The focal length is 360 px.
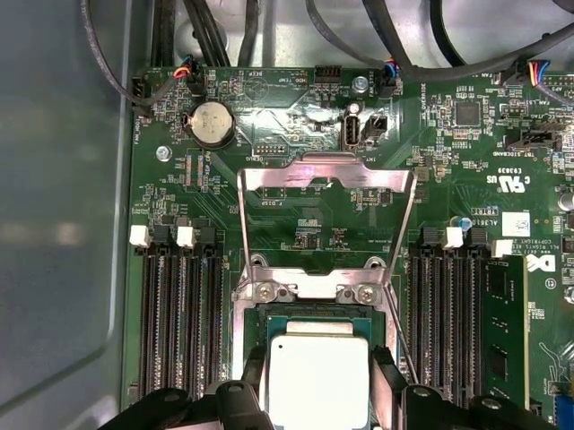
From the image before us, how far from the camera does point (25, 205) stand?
10.7 cm

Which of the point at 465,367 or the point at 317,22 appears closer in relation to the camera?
the point at 317,22

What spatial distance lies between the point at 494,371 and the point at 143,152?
187 millimetres

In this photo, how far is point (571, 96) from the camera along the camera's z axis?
0.170 meters

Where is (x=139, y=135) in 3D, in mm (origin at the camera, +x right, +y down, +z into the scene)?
(-71, -42, 173)

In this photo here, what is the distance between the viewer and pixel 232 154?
0.562 feet

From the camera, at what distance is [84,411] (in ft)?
0.466

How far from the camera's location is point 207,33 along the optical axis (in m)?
0.187

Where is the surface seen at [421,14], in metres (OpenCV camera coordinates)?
(0.072, -0.110, 0.187)

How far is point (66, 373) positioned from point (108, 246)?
0.053 m

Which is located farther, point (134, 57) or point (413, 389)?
point (134, 57)

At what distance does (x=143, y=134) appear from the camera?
0.567 ft

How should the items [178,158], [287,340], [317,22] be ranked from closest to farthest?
[317,22] → [287,340] → [178,158]

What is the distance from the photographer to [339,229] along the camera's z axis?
0.168 m

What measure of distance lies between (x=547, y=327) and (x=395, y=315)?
0.236 ft

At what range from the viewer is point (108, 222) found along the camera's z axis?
0.157m

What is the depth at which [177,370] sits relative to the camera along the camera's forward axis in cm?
16.4

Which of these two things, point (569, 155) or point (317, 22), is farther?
point (569, 155)

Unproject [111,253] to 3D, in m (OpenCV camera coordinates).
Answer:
(-0.079, 0.014, 0.160)

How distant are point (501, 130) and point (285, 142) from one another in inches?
4.10

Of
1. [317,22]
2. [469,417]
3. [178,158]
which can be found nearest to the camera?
[469,417]

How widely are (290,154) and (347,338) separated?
88mm

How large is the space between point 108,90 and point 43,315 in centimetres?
9.6
